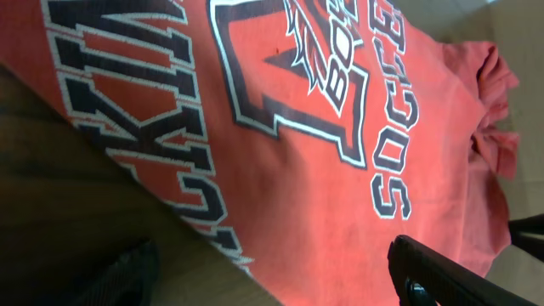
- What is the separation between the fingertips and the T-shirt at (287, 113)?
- About 7 cm straight-line.
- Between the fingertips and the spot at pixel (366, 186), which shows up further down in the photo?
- The fingertips are further down in the photo.
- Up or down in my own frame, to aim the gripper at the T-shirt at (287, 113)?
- It's up.
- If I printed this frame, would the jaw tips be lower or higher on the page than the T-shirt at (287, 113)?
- In the frame, the jaw tips appear lower than the T-shirt at (287, 113).
